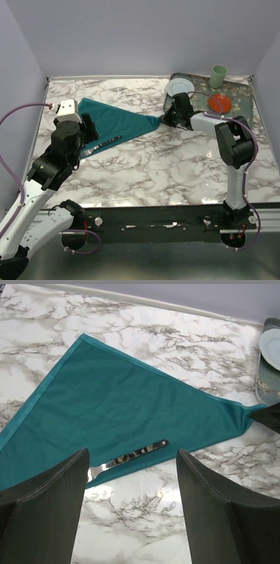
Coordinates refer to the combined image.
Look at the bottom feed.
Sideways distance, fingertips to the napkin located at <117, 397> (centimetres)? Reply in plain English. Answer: Roughly 4.5 centimetres to the left.
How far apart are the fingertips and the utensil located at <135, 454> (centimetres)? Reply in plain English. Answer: The utensil located at <135, 454> is 28.2 centimetres away.
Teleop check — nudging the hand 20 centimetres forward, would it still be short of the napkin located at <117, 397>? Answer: yes
